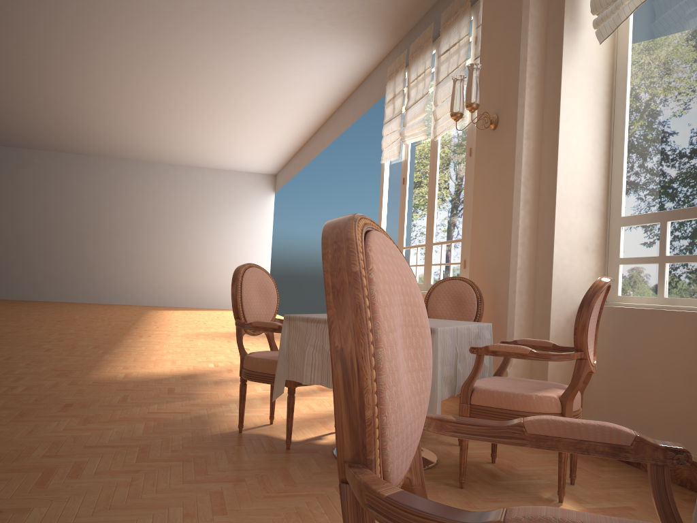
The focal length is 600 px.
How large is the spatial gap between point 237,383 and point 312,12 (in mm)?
4501

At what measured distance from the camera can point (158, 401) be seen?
3.99m

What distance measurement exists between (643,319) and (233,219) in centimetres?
1523

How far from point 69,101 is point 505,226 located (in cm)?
1022

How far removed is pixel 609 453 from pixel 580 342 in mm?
1525

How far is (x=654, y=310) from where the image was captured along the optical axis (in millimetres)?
2981

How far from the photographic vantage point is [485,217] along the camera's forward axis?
3.98 metres

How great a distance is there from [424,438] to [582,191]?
1.70 meters

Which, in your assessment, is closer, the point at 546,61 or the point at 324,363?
the point at 324,363

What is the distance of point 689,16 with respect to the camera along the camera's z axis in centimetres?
308

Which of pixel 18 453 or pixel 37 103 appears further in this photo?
pixel 37 103

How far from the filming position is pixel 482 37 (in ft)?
13.7

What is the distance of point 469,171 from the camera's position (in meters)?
5.36

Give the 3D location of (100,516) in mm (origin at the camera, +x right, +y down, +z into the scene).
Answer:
(-842, 840, 2049)

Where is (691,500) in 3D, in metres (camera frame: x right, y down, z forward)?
(1.46, 0.99, 2.57)

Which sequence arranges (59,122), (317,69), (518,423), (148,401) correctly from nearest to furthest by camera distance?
(518,423) < (148,401) < (317,69) < (59,122)

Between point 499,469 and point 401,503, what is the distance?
96.6 inches

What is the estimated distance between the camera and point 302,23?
736cm

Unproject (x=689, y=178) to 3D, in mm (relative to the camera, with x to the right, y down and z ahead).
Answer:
(1707, -451, 3024)

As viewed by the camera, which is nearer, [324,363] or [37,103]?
[324,363]

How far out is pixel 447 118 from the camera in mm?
5771

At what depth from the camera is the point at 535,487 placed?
2.63 m

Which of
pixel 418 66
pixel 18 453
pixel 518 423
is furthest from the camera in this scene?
pixel 418 66
